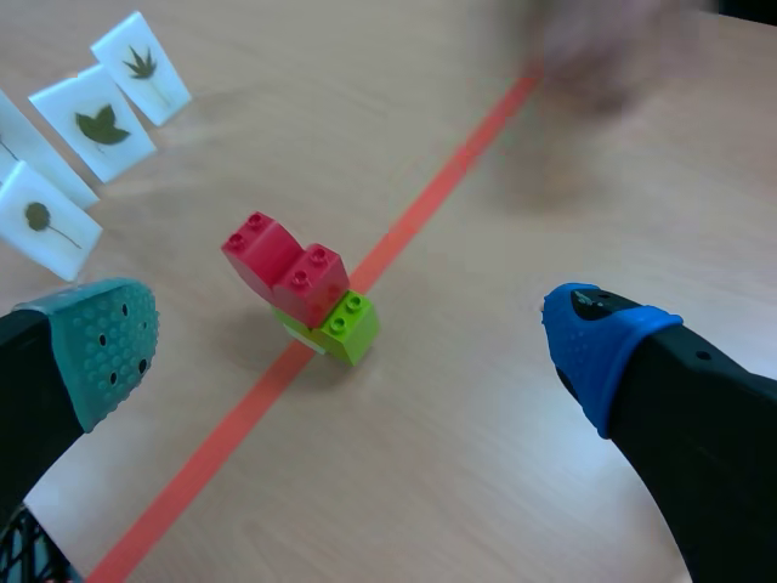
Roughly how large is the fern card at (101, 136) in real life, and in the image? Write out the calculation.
Real span ≈ 9.0 cm
Edges: (65, 80), (123, 171)
Span in pixels = √((123 - 65)² + (171 - 80)²) = 108 px
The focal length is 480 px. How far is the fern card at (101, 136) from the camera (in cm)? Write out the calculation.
Distance = focal length × real span / span in pixels = 480 × 9.0 / 108 = 40.0 cm
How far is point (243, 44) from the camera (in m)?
0.546
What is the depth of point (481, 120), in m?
0.442
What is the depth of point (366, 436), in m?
0.309
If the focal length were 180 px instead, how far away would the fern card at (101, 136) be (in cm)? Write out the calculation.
Distance = focal length × real span / span in pixels = 180 × 9.0 / 108 = 15.0 cm
